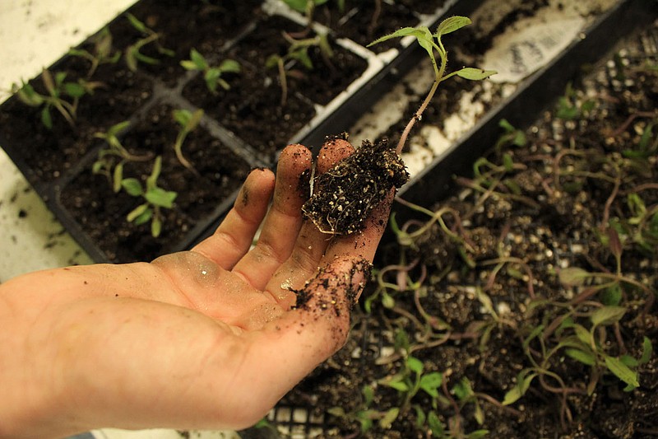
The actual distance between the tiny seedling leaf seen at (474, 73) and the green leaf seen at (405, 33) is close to 3.1cm.
